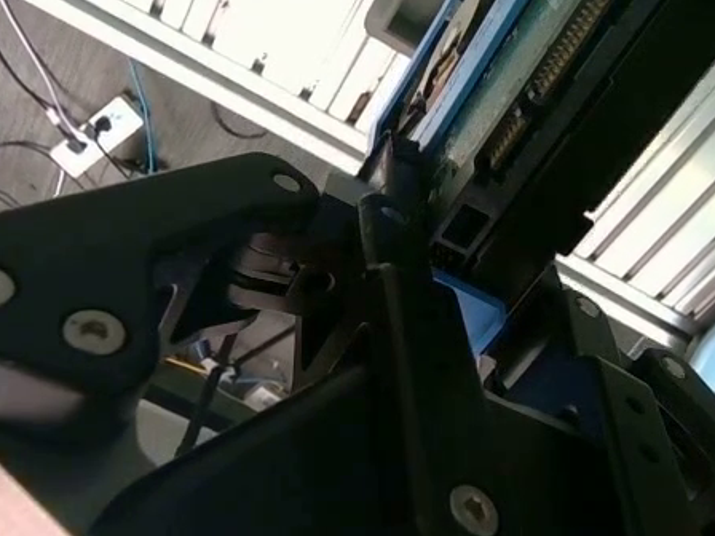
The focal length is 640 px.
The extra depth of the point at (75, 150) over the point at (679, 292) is 905 mm.
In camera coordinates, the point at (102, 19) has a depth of 467 mm.
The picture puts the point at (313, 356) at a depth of 109 mm.
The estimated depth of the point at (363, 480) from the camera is 72 mm.
